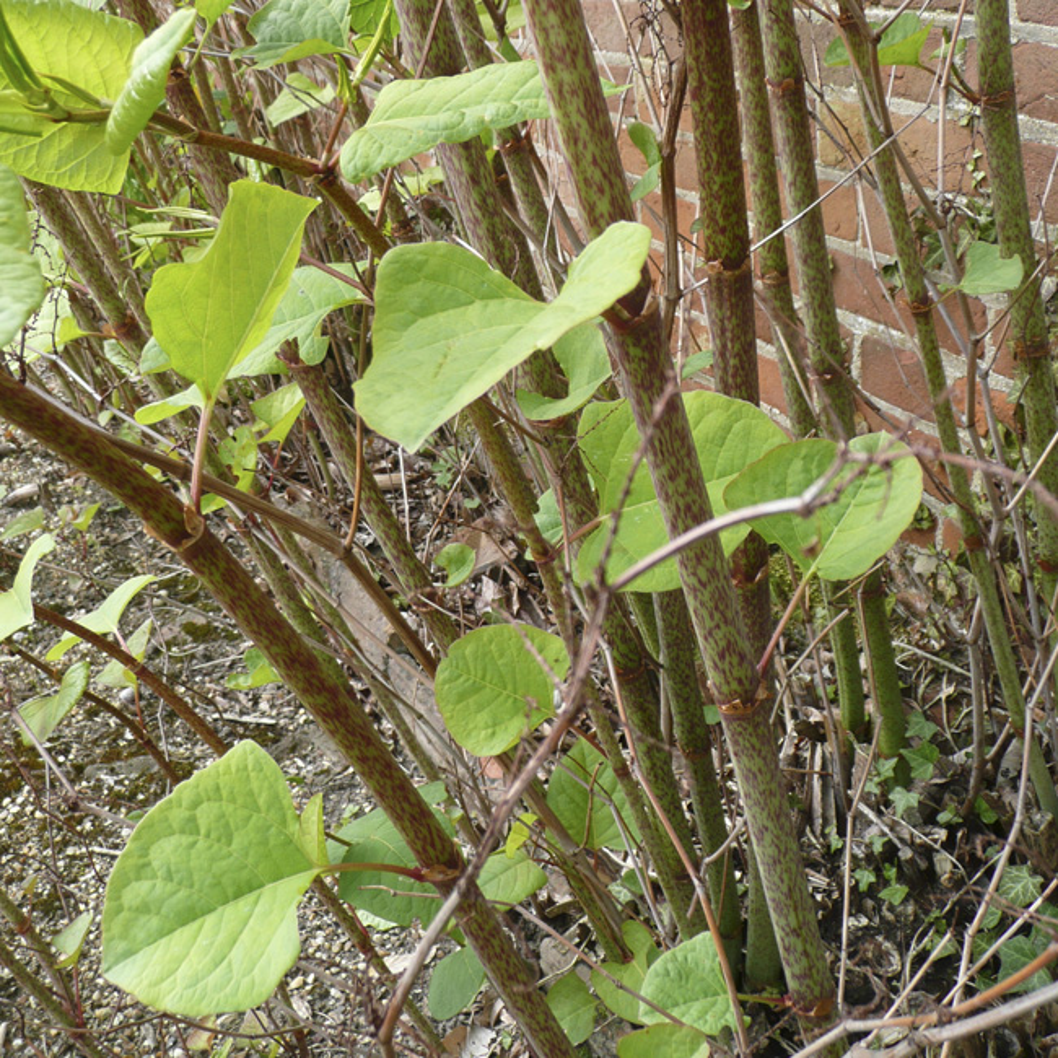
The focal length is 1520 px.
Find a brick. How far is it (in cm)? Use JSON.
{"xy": [896, 376], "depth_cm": 144.9}
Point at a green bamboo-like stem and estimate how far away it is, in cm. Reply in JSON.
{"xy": [697, 760], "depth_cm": 100.9}
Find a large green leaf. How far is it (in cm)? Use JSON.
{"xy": [472, 324], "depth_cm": 60.2}
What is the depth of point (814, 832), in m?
1.28
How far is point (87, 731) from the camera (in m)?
1.66
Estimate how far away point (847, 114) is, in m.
1.40
